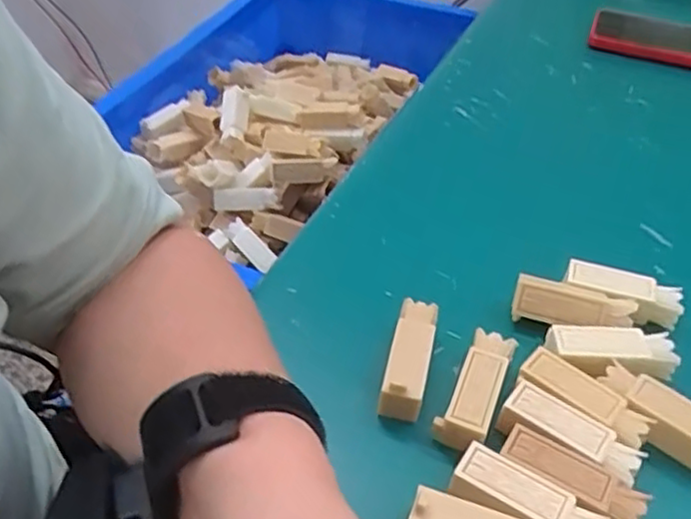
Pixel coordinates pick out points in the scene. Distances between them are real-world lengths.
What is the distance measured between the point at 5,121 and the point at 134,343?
100mm

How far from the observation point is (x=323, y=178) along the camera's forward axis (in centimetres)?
62.7

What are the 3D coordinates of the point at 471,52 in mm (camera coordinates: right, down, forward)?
(115, -189, 627)

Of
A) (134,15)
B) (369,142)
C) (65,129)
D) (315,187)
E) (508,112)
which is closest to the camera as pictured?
(65,129)

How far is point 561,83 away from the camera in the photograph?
1.983 ft

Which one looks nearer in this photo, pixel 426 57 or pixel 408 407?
pixel 408 407

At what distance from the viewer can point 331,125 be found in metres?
0.690

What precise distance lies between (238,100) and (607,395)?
478 millimetres

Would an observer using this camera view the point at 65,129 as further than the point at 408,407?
No

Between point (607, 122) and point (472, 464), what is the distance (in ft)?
1.261

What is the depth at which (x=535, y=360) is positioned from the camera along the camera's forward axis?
33.2 cm

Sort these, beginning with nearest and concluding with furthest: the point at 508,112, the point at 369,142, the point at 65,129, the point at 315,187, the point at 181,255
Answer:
1. the point at 65,129
2. the point at 181,255
3. the point at 508,112
4. the point at 315,187
5. the point at 369,142

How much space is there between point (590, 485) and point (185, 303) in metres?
0.186

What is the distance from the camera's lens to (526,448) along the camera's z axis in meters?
0.297

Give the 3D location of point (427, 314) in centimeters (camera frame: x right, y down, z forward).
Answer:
(4.2, 2.8, 35.1)

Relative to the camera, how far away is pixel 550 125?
1.868 feet

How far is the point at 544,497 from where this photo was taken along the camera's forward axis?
280mm

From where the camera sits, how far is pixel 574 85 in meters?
0.599

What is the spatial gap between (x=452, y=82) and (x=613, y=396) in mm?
346

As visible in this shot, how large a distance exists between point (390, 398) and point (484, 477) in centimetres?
5.5

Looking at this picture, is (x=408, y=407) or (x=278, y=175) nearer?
(x=408, y=407)

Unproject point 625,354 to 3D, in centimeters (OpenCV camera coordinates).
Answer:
(13.8, 4.7, 33.8)

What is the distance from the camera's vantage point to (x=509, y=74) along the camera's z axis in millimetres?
591
